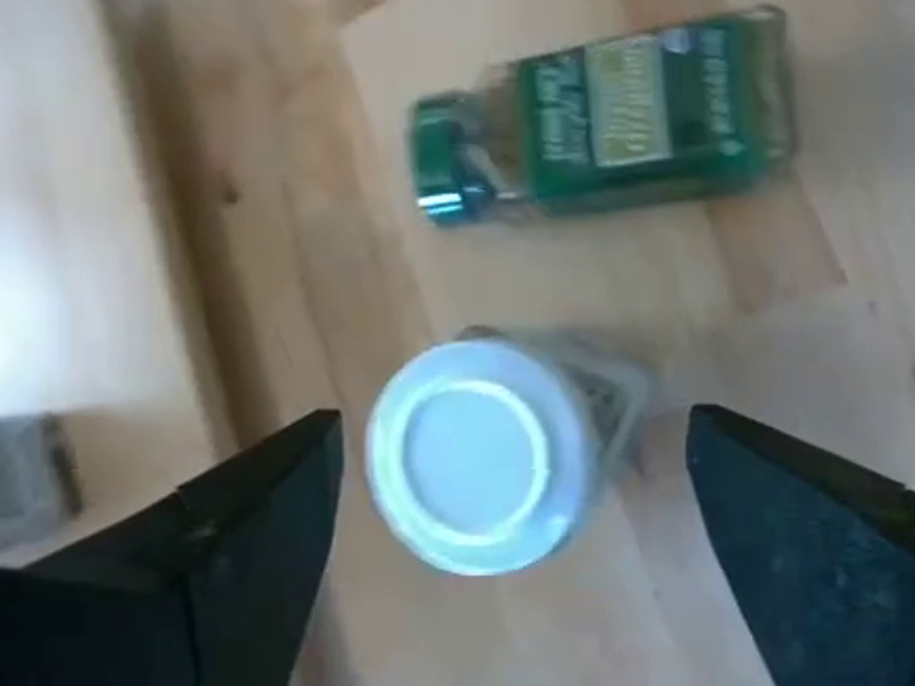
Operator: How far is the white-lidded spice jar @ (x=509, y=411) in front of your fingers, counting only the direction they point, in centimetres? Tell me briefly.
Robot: 1.6 cm in the pointing direction.
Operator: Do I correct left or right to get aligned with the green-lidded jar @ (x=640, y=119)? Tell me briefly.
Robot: I'd say right.
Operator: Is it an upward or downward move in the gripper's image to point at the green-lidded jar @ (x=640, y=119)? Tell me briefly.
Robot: Up, as the camera sees it.
